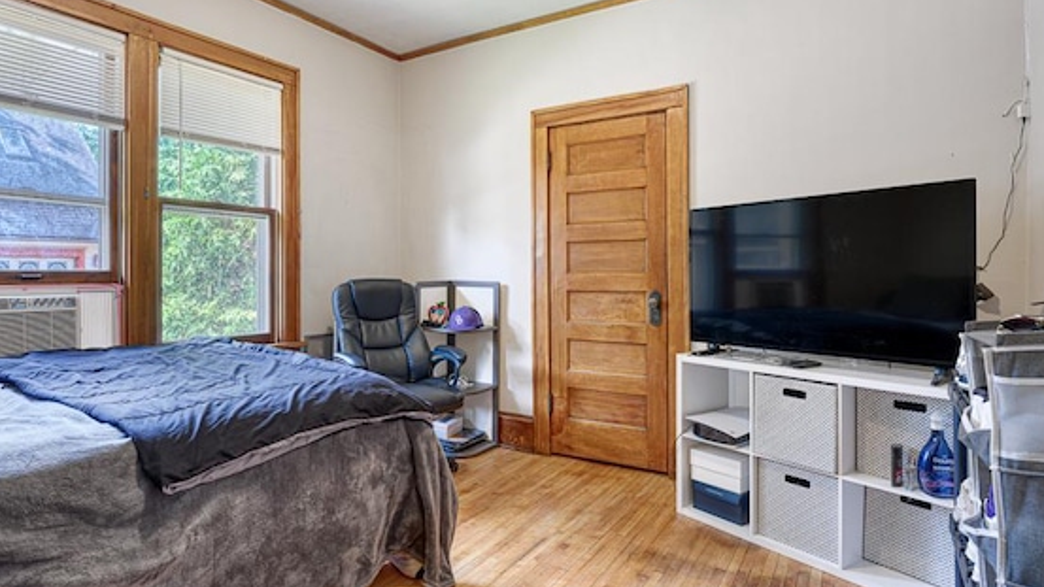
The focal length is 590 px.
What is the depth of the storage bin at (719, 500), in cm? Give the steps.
Edges: (690, 497), (749, 510)
Actual span: about 27.2 cm
Apparent span = sqrt((749 - 690)^2 + (510 - 497)^2) = 60 px
Depth = focal length * actual span / apparent span = 590 * 27.2 / 60 = 267.5 cm
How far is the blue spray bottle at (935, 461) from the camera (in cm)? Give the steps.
Edges: (934, 413), (935, 498)
Actual span: about 28.8 cm
Apparent span = sqrt((935 - 934)^2 + (498 - 413)^2) = 85 px
Depth = focal length * actual span / apparent span = 590 * 28.8 / 85 = 199.9 cm
